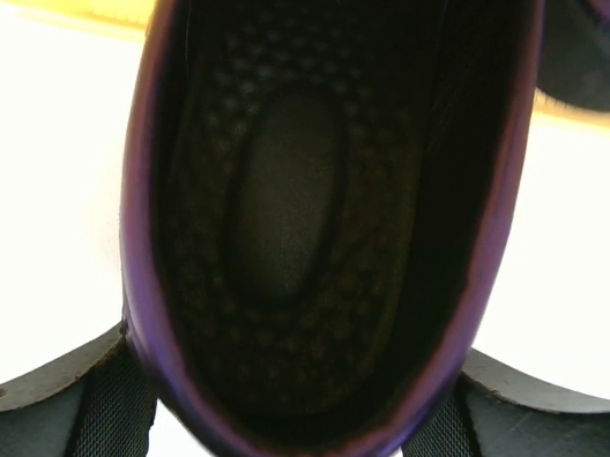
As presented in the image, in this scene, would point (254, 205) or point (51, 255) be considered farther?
point (51, 255)

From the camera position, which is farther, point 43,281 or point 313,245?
point 43,281

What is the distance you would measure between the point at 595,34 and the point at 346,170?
95 mm

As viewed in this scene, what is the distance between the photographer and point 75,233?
0.155 metres

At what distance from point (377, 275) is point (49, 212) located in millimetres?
116

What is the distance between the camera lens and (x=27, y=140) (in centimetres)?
15.6

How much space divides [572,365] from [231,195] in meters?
0.148

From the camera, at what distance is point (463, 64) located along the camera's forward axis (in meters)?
0.131

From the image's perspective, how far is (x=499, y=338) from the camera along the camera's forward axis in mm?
173

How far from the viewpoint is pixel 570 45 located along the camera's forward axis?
6.23 inches

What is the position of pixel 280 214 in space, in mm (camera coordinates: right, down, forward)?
(-7, -4, 125)

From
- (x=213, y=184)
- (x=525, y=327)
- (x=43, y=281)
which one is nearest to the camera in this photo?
(x=213, y=184)

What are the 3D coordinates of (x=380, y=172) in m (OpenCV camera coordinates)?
(0.022, -0.016, 0.132)

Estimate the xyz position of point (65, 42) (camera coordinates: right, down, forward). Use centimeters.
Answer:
(-8.6, -6.7, 16.0)

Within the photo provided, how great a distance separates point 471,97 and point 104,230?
0.125m

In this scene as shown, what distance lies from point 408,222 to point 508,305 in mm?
75

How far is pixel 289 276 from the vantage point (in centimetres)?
12.0

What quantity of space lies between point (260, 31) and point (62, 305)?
0.369 feet

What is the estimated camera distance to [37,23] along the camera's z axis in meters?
0.159

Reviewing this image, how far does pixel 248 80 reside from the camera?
13.2cm

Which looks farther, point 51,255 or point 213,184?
point 51,255

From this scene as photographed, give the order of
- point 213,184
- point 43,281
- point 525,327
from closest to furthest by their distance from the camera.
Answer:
point 213,184 → point 43,281 → point 525,327

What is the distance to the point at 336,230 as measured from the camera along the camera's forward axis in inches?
4.94
